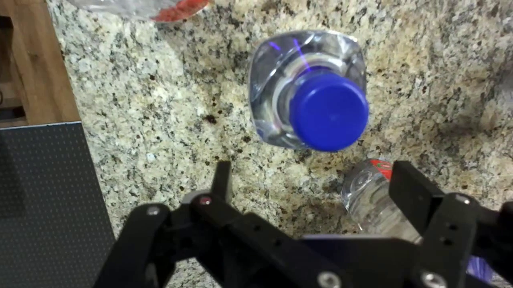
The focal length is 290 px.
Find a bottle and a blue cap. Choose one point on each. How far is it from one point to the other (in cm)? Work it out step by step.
Bottle: pixel (309, 105), depth ≈ 10.7 cm
Blue cap: pixel (328, 102), depth ≈ 10.7 cm
Offset across the image ≈ 0.7 cm
Depth offset = 10.7 - 10.7 = 0.0 cm
Distance = √(offset across the image² + depth offset²) = √(0.7² + 0.0²) = 0.7 cm
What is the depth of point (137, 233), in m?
0.095
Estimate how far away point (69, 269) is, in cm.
140.1
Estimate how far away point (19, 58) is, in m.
1.089
